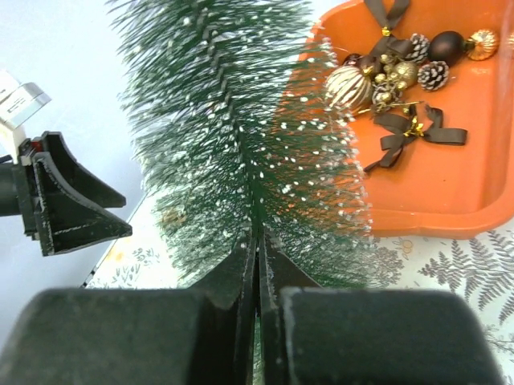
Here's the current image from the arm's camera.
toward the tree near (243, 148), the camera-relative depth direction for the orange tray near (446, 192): closer
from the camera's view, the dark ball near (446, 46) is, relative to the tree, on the right.
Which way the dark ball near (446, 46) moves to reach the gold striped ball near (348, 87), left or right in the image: left.
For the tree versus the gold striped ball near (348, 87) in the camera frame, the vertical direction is down.
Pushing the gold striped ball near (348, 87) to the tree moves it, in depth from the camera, closer
